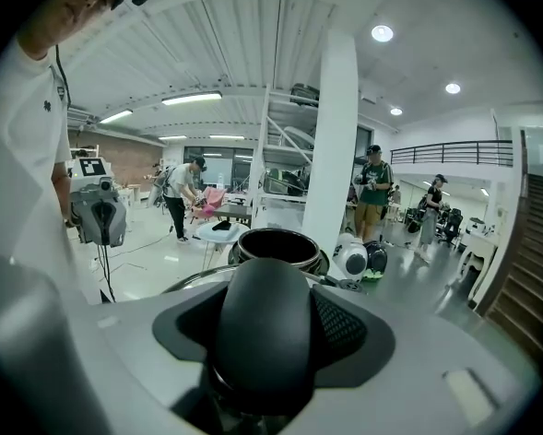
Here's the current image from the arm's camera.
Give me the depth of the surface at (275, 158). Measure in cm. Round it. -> 167 centimetres
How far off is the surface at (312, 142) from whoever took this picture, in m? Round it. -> 1.24 metres
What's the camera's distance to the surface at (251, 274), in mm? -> 102 millimetres
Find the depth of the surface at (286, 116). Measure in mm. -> 1316 millimetres
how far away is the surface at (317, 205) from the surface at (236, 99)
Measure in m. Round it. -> 3.25 metres
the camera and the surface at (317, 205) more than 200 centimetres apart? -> No
